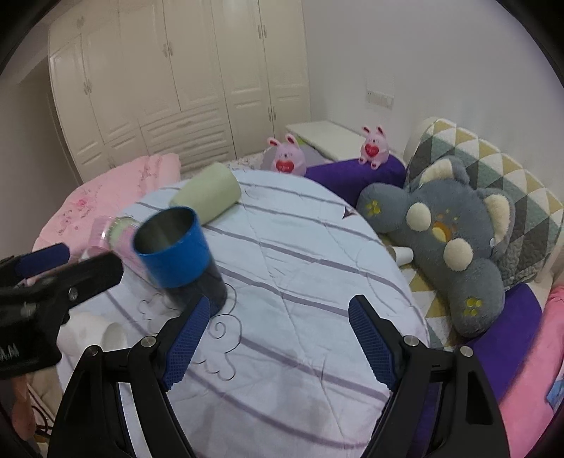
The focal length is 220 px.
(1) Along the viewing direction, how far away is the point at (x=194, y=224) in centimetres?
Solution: 16.7 centimeters
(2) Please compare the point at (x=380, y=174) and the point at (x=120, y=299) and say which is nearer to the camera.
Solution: the point at (x=120, y=299)
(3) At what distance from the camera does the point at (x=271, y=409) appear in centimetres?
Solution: 14.6 centimeters
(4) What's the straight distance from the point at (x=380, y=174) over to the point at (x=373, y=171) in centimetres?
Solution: 3.1 centimeters
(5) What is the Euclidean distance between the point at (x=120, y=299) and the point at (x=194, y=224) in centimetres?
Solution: 19.7 centimeters
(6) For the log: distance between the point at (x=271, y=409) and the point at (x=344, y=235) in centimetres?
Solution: 23.1 centimeters
